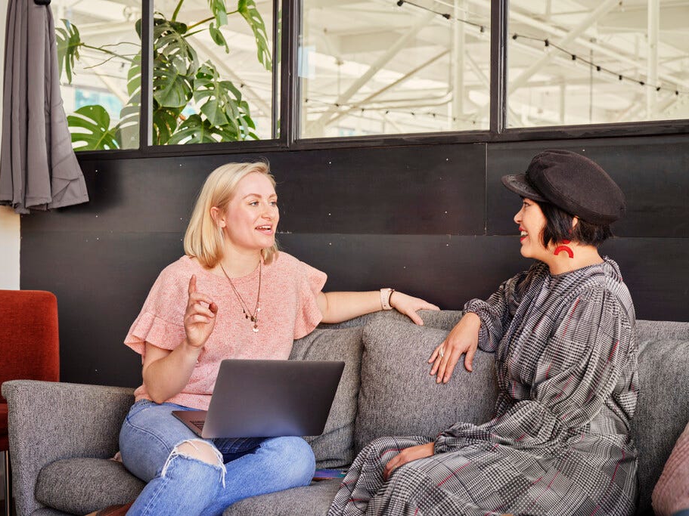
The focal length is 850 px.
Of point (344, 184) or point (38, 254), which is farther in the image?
point (38, 254)

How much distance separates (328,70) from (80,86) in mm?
1263

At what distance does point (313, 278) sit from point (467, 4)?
125 centimetres

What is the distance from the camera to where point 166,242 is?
3598 mm

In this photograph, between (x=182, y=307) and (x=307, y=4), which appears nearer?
(x=182, y=307)

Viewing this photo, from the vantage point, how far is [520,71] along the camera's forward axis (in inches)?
128

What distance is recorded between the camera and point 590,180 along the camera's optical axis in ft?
6.95

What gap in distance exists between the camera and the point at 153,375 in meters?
2.36

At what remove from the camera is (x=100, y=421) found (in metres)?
2.58

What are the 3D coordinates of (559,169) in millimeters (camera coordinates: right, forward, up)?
(534, 2118, 220)

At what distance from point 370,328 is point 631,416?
79 cm

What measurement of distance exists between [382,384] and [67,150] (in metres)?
1.97

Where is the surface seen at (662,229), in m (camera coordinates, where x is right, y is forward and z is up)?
(0.96, 2.58, 0.09)

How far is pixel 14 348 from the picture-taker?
324 cm

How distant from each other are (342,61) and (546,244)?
1752 millimetres

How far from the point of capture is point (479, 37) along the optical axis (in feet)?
10.2

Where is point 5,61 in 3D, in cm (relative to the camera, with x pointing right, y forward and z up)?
(-147, 370, 85)

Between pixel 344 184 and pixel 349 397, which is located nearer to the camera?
pixel 349 397

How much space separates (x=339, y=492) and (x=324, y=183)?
140 cm

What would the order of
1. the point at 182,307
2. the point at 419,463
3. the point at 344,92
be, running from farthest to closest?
the point at 344,92
the point at 182,307
the point at 419,463

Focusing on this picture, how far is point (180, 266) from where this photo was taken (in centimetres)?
256

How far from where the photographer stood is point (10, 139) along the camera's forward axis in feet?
12.1

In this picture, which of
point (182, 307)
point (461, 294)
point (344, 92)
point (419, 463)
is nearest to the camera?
point (419, 463)
